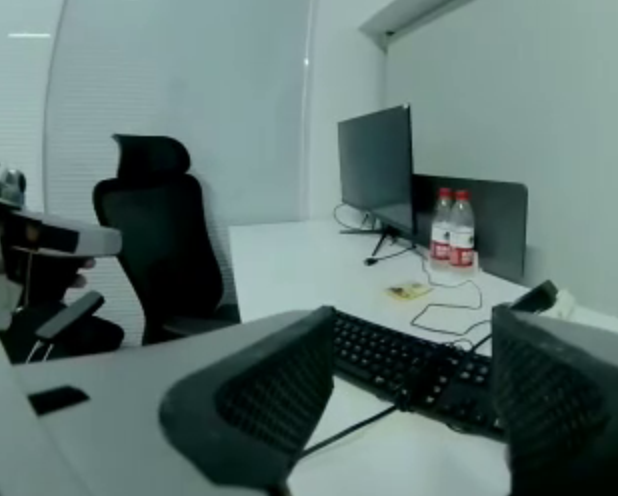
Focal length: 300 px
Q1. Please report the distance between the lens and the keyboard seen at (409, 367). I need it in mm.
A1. Roughly 400 millimetres.

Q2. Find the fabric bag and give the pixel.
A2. No fabric bag visible.

